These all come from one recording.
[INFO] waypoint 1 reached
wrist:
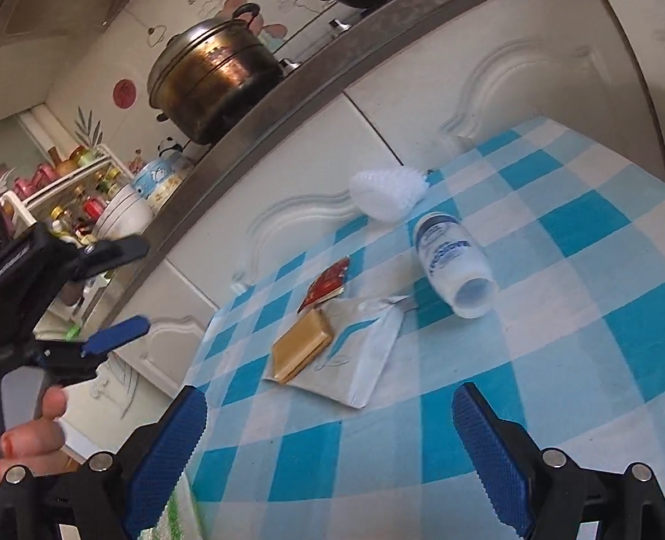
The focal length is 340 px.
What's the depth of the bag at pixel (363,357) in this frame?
I'd say 8.7 inches.
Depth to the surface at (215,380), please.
The depth is 15.4 inches.
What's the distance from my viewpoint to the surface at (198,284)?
About 23.4 inches.
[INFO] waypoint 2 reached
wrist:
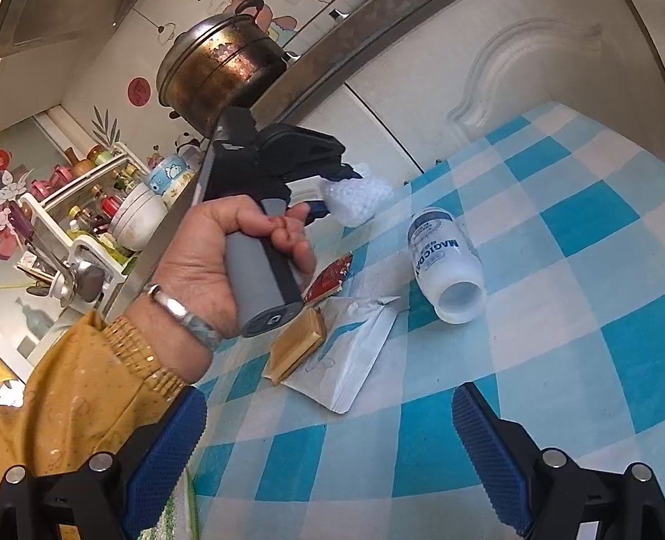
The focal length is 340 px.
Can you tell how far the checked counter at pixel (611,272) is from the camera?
Estimated at 5.2 inches.
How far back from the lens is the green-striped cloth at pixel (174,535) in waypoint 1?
It's roughly 6.9 inches from the lens.
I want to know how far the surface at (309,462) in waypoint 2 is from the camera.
I'd say 7.6 inches.
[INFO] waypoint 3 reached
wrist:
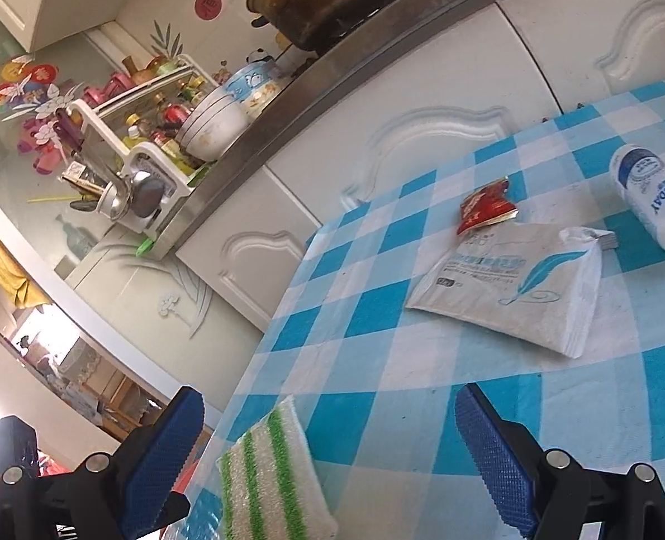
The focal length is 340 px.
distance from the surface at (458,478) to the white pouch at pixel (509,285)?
4.6 inches
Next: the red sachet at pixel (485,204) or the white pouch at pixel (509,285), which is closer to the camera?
Pretty sure it's the white pouch.
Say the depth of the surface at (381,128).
I'd estimate 16.8 inches.
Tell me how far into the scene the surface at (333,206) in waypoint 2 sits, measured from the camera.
Around 13.7 inches.
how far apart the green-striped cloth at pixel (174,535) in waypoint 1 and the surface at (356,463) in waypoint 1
Somewhere around 6.0 inches.
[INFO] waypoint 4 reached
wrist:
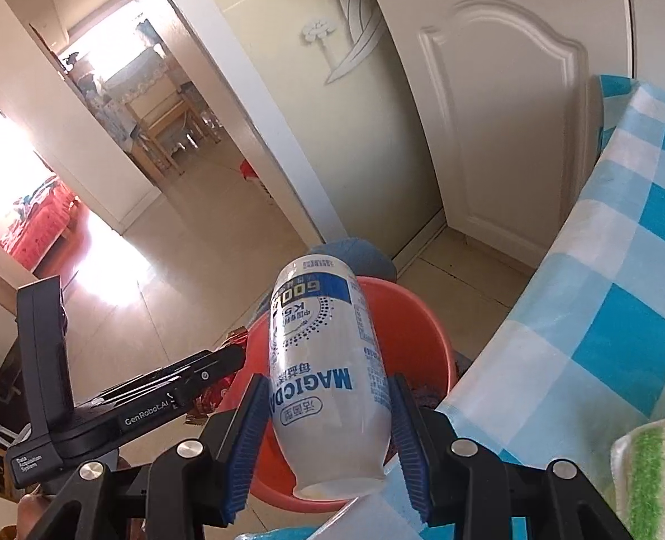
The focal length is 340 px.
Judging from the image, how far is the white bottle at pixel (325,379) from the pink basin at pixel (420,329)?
approx 8.5 inches
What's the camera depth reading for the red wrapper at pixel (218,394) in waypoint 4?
Roughly 8.0 inches from the viewpoint.
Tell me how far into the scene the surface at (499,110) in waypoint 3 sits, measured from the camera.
It's 13.8 inches away.
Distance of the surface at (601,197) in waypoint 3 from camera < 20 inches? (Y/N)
Y
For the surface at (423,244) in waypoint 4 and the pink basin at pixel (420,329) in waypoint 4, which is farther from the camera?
The surface at (423,244) in waypoint 4, I'd say.
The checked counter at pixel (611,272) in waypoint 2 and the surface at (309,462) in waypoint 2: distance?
I get 8.2 inches.
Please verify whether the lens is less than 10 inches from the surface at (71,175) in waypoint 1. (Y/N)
N
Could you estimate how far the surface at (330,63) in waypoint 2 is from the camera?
I'd estimate 13.7 inches.
